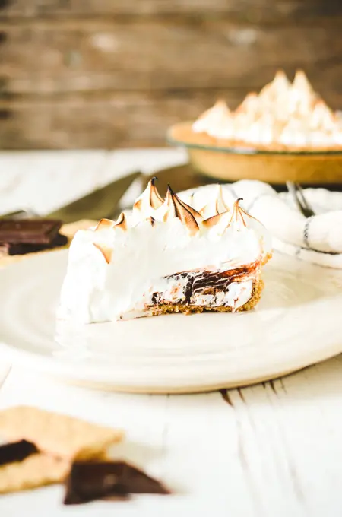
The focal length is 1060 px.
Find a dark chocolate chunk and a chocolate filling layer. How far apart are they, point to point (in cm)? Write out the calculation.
Dark chocolate chunk: at (107, 482), depth ≈ 43.2 cm
Chocolate filling layer: at (204, 283), depth ≈ 57.3 cm
Offset across the image ≈ 8.9 cm
Depth offset = 57.3 - 43.2 = 14.1 cm
Total distance = sqrt(offset across the image^2 + depth offset^2) = sqrt(8.9^2 + 14.1^2) = 16.7 cm
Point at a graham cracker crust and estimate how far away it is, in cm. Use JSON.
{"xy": [208, 309], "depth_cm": 57.0}
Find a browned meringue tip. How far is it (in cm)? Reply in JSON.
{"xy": [181, 211], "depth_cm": 57.3}
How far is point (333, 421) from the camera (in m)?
0.475
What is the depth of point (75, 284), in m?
0.558
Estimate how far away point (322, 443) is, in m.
0.459
